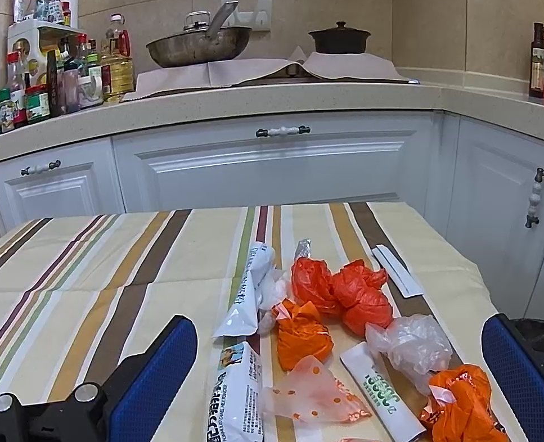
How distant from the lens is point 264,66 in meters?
0.76

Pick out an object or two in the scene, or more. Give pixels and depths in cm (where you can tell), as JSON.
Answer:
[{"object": "striped tablecloth", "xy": [58, 287], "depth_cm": 38.0}, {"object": "clear crumpled bag", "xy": [416, 348]}, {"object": "black pot", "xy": [340, 39], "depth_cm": 91.2}, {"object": "wok", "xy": [199, 48], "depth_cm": 81.9}, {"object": "orange bag", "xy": [303, 334], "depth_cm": 23.8}, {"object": "white snack packet", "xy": [235, 416], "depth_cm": 19.3}]

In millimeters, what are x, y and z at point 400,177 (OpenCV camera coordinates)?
(323, -111, 835)

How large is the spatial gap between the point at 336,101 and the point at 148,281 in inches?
21.66

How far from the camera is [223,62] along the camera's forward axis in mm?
828

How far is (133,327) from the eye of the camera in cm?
30.8

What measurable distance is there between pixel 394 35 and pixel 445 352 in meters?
1.32

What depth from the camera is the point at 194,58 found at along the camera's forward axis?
0.84m

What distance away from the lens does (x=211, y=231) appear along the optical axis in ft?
1.60

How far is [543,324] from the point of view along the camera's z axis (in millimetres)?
439

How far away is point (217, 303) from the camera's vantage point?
0.34 m

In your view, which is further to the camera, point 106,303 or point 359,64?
point 359,64

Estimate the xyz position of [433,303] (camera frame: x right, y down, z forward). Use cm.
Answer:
(15.1, 8.0, 29.8)

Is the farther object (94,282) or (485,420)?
(94,282)

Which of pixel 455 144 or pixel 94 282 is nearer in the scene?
pixel 94 282

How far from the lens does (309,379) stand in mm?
189

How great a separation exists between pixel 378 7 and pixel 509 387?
1.43 meters

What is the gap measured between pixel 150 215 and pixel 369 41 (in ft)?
3.61
